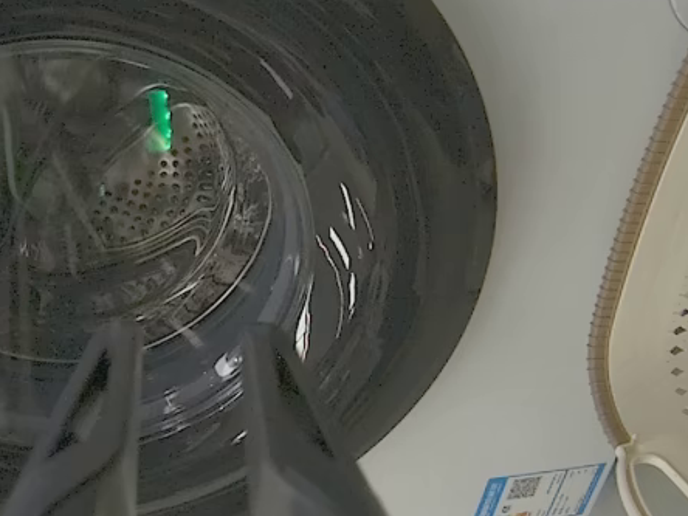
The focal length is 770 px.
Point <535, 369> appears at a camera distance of 23 inches.
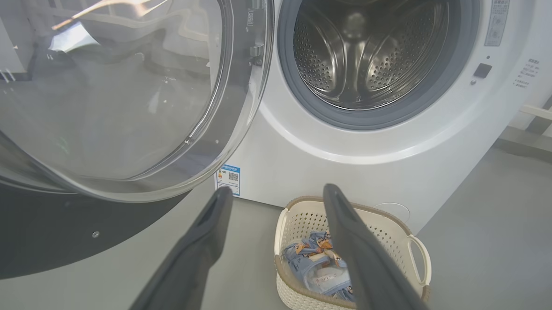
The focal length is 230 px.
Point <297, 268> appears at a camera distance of 18 inches.
